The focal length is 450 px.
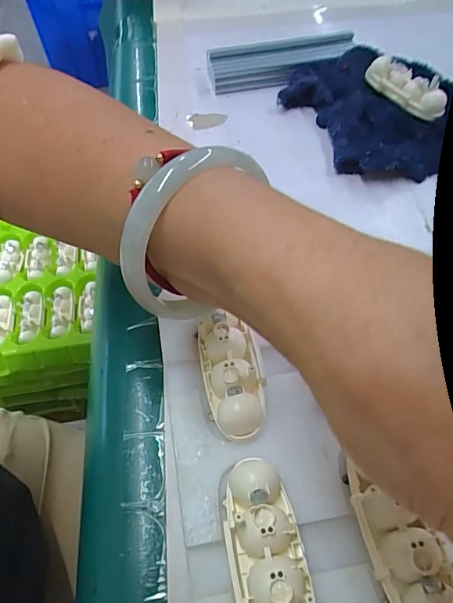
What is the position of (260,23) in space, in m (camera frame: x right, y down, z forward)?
(0.032, -0.267, 0.432)

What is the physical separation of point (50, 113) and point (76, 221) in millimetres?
41

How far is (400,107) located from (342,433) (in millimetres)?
282

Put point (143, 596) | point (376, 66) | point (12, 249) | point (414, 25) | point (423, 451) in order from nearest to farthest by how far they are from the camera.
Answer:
point (423, 451)
point (143, 596)
point (376, 66)
point (414, 25)
point (12, 249)

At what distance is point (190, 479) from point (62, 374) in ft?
1.045

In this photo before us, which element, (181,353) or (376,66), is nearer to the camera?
(181,353)

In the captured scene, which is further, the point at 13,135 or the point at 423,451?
the point at 13,135

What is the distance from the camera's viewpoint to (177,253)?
13.5cm

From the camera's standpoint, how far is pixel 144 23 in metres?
0.422

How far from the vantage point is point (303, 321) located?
0.323ft

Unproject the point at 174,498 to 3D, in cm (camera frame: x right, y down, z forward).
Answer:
(-2.1, 8.0, 17.9)

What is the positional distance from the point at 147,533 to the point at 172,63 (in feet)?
1.226

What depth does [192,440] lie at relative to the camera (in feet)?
0.581

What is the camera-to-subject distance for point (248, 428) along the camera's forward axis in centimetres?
17.2

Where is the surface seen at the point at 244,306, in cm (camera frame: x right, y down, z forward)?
(0.5, 0.1, 11.5)

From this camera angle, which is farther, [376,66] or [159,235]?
[376,66]

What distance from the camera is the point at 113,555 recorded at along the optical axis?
0.172 m

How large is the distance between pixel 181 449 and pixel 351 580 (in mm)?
74

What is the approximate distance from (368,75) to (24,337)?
1.218ft

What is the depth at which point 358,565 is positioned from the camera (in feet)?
0.492

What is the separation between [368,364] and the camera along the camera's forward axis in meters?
0.088

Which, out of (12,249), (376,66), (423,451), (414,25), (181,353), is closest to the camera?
(423,451)

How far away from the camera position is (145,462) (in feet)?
0.629
